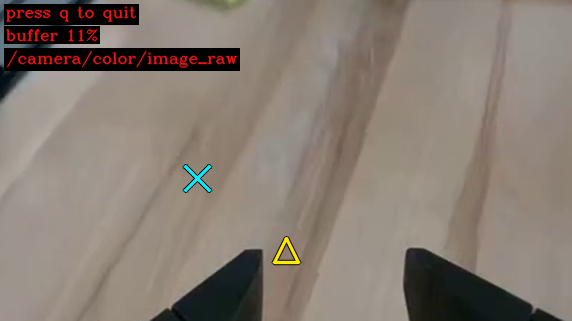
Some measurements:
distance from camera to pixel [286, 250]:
0.161 meters
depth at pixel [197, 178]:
0.188 meters
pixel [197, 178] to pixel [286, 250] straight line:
0.050 meters
